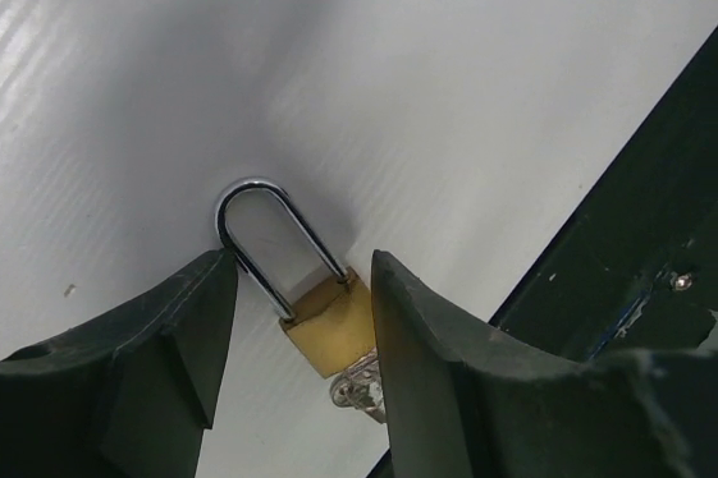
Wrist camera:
Measure the width of the brass padlock at (328, 322) from the image.
Answer:
0.9 inches.
Looking at this photo, what's the depth of the brass padlock at (328, 322)?
Answer:
6.2 inches.
